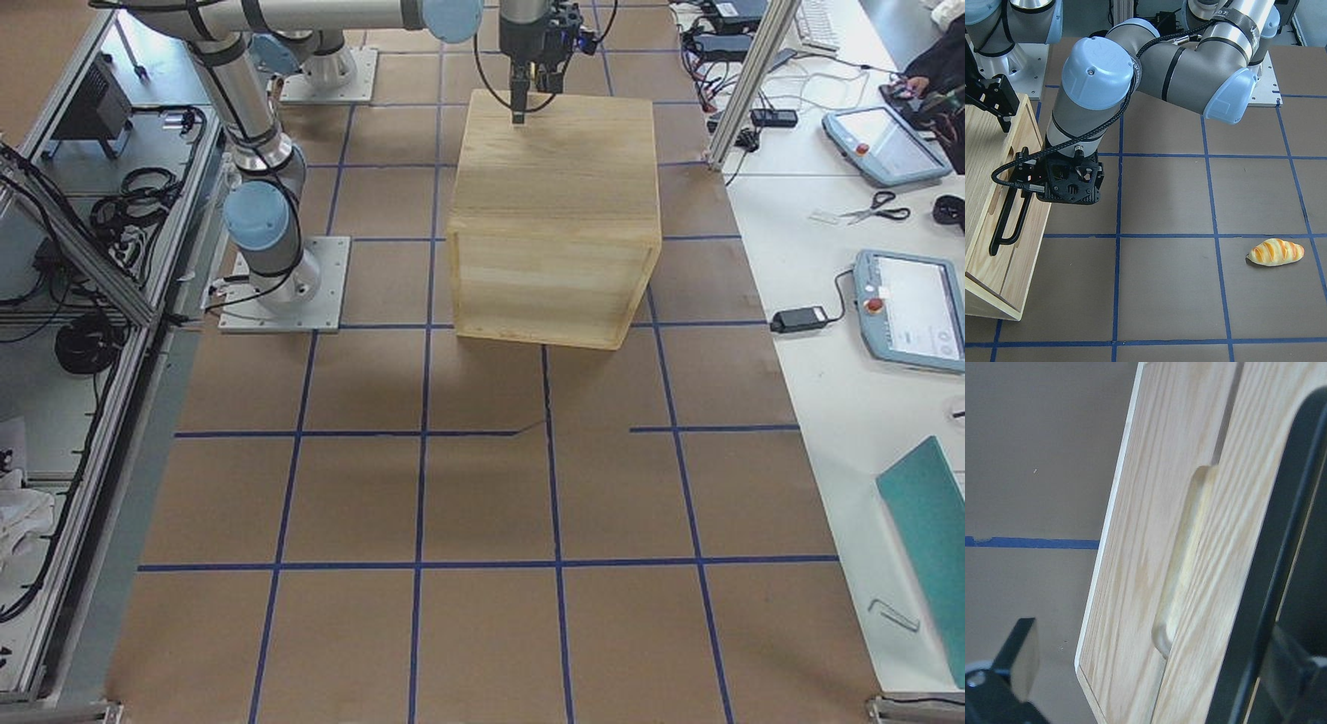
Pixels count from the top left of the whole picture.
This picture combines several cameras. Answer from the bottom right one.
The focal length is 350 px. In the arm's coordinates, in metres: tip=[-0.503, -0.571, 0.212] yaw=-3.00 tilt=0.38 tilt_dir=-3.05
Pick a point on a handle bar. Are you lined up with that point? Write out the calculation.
Handle bar: pixel (1277, 557)
Going straight down, the gripper lands at: (1054, 538)
Offset right in the image ≈ 0.030 m
Offset up in the image ≈ 0.040 m, ignoring height (the point only appears below the landing spot because of the viewpoint)
Image right, in the arm's axes = (cos(yaw), sin(yaw)) = (cos(-3.00), sin(-3.00)) = (-0.990, -0.141)
Image up, in the arm's axes = (-sin(yaw), cos(yaw)) = (0.141, -0.990)
Move = offset right * image right + offset up * image up = 0.030 * (-0.990, -0.141) + 0.040 * (0.141, -0.990) = (-0.024, -0.044) m
Goal = tip + move = (-0.503, -0.571) + (-0.024, -0.044) = (-0.527, -0.615) m
Length of the move = sqrt((-0.024)^2 + (-0.044)^2) = 0.050 m
Lined up (within 0.02 m)? 0.050 >= 0.02, so no
